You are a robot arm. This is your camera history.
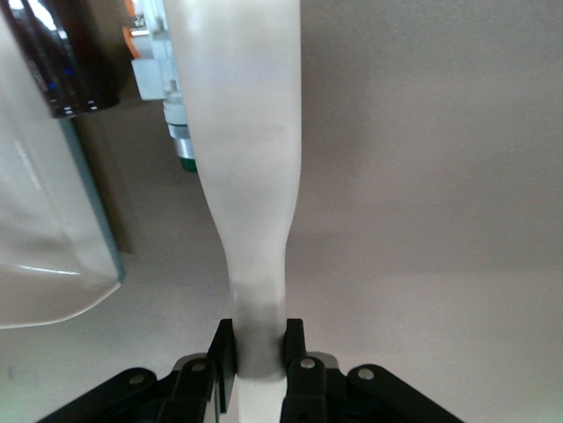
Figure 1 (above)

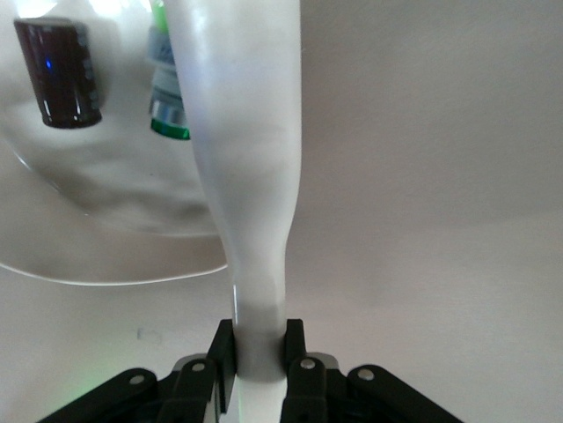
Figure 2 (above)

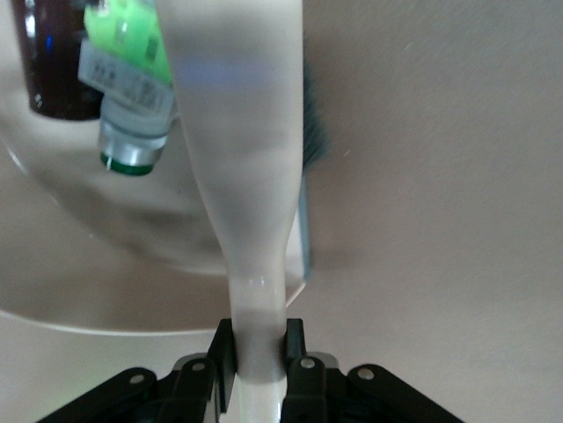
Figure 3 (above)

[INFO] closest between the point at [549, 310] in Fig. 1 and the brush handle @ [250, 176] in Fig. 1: brush handle @ [250, 176] in Fig. 1
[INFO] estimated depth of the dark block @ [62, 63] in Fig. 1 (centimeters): 14.4
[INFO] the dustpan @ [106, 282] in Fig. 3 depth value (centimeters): 19.7
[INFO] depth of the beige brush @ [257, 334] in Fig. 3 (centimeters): 14.5
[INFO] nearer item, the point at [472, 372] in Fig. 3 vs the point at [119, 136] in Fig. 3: point at [119, 136] in Fig. 3
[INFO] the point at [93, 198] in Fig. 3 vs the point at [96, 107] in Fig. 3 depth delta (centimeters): 4.7
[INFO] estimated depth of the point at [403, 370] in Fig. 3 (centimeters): 22.0
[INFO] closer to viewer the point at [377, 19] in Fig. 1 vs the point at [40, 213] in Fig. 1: point at [377, 19] in Fig. 1
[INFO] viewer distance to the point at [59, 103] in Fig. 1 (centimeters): 15.2
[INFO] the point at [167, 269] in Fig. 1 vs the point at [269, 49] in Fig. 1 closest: point at [269, 49] in Fig. 1
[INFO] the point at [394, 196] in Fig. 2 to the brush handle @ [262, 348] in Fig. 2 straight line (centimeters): 13.5
